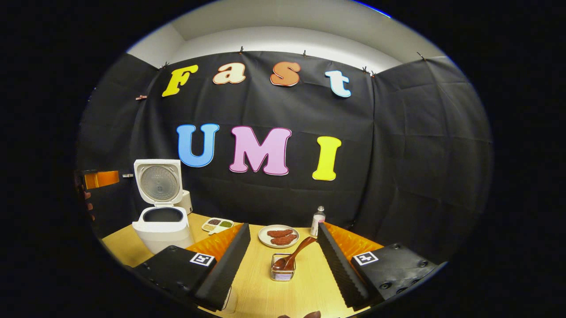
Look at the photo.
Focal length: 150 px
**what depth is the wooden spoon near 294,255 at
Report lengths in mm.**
362mm

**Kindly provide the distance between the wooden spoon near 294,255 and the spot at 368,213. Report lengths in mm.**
738mm

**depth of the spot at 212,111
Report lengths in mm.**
769mm

